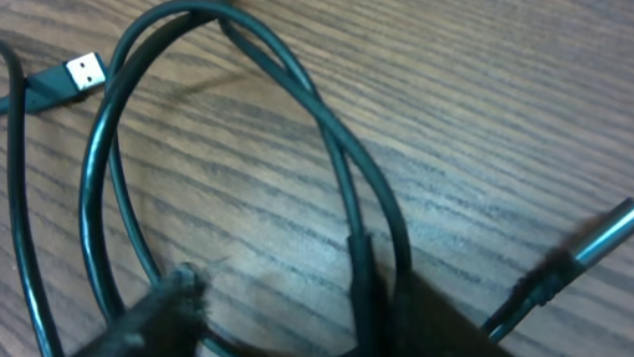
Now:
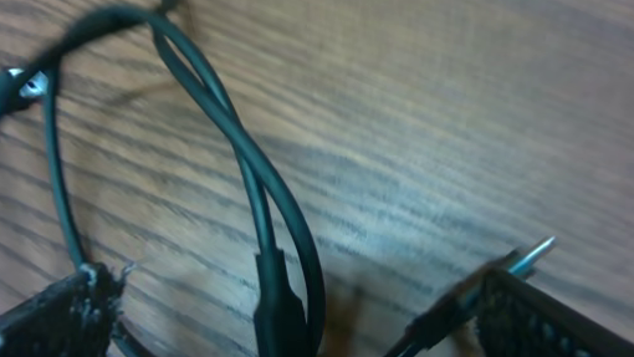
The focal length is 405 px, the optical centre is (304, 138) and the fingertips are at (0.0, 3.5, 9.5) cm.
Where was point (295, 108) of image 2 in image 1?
[340, 99]
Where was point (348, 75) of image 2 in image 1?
[394, 66]
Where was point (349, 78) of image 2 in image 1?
[395, 69]
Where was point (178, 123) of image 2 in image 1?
[225, 114]
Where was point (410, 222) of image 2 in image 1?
[458, 211]
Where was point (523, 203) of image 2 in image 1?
[576, 193]
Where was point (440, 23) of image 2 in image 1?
[487, 11]
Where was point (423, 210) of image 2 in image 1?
[471, 200]
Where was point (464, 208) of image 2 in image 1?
[513, 198]
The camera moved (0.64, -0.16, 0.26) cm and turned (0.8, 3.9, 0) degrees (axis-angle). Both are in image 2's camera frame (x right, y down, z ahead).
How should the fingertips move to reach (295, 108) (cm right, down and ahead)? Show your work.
Match in image 1: (340, 99)
Lens distortion: small
Corrected for the turn = (340, 99) rotated by (-0.8, -3.9, 0) degrees = (312, 105)
Parallax in x = 312 − 295 = 17 px
Pixels from centre = 312 − 304 = 8 px
Depth = (focal length × move right − pixels from centre × move ahead) ÷ parallax = (405 × 0.64 − 8 × 0.26) ÷ 17 = (259.2 − 2.08) ÷ 17 = 257.12 ÷ 17 = 15.1 cm
Right of the camera = (x − centre x) × depth ÷ focal length = (295 − 304) × 15.1 ÷ 405 = -0.3 cm
Down from the camera = (y − centre y) × depth ÷ focal length = (108 − 138) × 15.1 ÷ 405 = -1.1 cm
Offset = (right, down, depth) − fingertips = (-0.3, -1.1, 15.1) − (0.0, 3.5, 9.5) = (-0.3, -4.6, 5.6) cm
Between the fingers? no
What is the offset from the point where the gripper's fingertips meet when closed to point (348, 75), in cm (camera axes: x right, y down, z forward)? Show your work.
Match in image 1: (394, 66)
Lens distortion: small
Corrected for the turn = (394, 66) rotated by (-0.8, -3.9, 0) degrees = (365, 73)
Parallax in x = 365 − 348 = 17 px
Pixels from centre = 365 − 304 = 61 px
Depth = (focal length × move right − pixels from centre × move ahead) ÷ parallax = (405 × 0.64 − 61 × 0.26) ÷ 17 = (259.2 − 15.86) ÷ 17 = 243.34 ÷ 17 = 14.3 cm
Right of the camera = (x − centre x) × depth ÷ focal length = (348 − 304) × 14.3 ÷ 405 = 1.6 cm
Down from the camera = (y − centre y) × depth ÷ focal length = (75 − 138) × 14.3 ÷ 405 = -2.2 cm
Offset = (right, down, depth) − fingertips = (1.6, -2.2, 14.3) − (0.0, 3.5, 9.5) = (1.6, -5.7, 4.8) cm
Between the fingers? no
